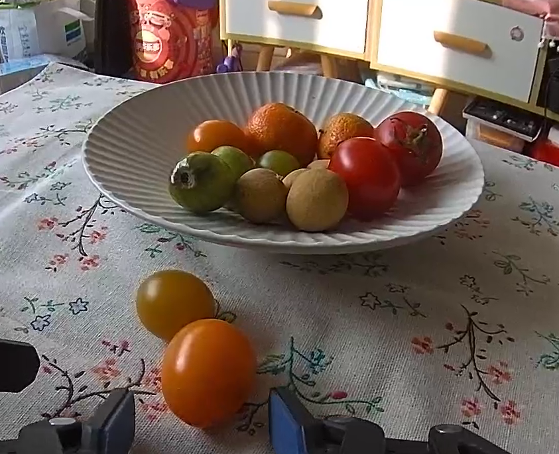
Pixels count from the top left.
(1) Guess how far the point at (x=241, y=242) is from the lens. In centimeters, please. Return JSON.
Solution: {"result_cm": 17.4}
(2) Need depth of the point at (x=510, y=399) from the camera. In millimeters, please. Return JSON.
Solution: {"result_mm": 169}
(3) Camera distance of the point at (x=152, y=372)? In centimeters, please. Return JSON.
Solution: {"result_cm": 17.3}
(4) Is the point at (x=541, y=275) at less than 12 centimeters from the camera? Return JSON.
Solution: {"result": false}
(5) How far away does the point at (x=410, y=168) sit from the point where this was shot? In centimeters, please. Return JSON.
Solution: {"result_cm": 23.6}
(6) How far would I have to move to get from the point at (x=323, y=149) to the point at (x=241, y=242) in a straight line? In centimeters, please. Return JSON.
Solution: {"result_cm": 11.3}
